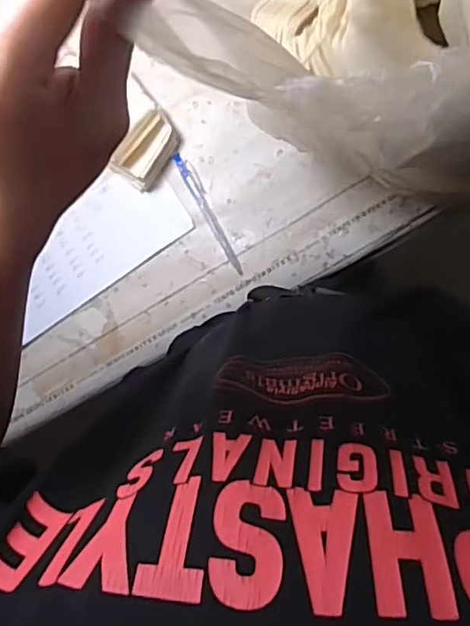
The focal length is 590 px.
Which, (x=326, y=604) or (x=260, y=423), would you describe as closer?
(x=326, y=604)

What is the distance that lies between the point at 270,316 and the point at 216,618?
28.9 cm

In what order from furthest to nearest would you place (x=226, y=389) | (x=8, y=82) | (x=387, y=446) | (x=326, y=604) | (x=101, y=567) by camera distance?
(x=226, y=389), (x=387, y=446), (x=101, y=567), (x=326, y=604), (x=8, y=82)

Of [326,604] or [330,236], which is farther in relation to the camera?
[330,236]

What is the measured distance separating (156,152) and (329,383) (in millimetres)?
329

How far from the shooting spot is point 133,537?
0.272 metres

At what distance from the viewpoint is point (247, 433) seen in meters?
0.328

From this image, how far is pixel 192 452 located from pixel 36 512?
0.094 m

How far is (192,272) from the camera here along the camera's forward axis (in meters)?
0.640

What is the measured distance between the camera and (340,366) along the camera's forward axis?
39.0 cm

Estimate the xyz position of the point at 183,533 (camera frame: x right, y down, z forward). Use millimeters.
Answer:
(-23, 100, 268)

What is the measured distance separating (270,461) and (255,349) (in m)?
0.129

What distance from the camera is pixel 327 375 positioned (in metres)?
0.382

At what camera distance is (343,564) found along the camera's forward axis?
0.252 m

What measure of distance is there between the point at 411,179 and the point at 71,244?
1.183ft

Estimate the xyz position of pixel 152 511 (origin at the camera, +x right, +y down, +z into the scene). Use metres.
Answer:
(-0.039, 0.096, 0.284)

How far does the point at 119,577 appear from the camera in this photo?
10.01 inches

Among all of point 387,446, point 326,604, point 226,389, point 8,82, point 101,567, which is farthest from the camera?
point 226,389

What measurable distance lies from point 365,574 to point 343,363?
16.8 centimetres

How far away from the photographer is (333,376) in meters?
0.380

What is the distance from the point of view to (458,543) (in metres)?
0.265

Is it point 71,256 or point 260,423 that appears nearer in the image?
point 260,423

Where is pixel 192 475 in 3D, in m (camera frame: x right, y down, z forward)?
(-0.022, 0.082, 0.299)
